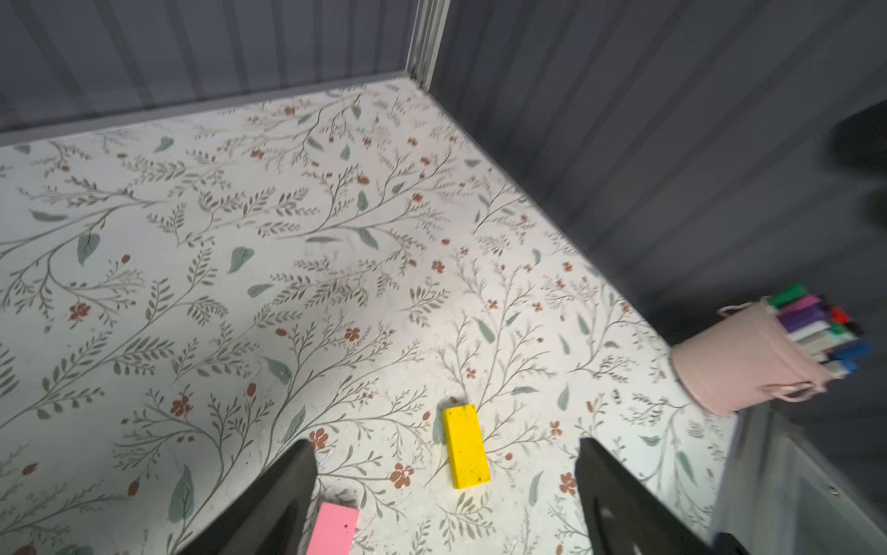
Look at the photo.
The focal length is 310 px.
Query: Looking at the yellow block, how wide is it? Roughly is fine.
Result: Approx. 3cm
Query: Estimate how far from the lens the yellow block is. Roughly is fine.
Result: Approx. 27cm
